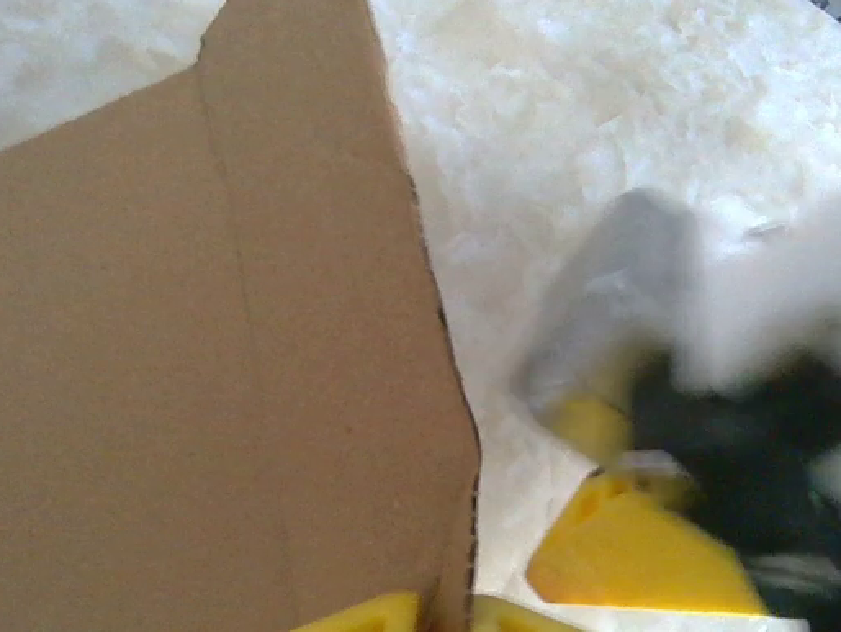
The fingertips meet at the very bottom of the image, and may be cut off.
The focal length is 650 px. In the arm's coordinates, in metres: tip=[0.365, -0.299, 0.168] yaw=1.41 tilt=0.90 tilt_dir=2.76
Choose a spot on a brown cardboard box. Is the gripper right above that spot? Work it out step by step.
Brown cardboard box: at (203, 442)
Spot straight below the gripper: (443, 626)
Gap right in the picture ≈ -0.050 m
Gap up in the picture ≈ 0.066 m
Picture right, in the arm's axes = (cos(yaw), sin(yaw)) = (cos(1.41), sin(1.41)) = (0.160, 0.987)
Picture up, in the arm's axes = (-sin(yaw), cos(yaw)) = (-0.987, 0.160)
Move = gap right * picture right + gap up * picture up = -0.050 * (0.160, 0.987) + 0.066 * (-0.987, 0.160) = (-0.073, -0.039) m
New position = tip + move = (0.365, -0.299) + (-0.073, -0.039) = (0.292, -0.338) m
Length of the move = sqrt((-0.073)^2 + (-0.039)^2) = 0.083 m
Lined up (within 0.02 m)? 0.083 >= 0.02, so no
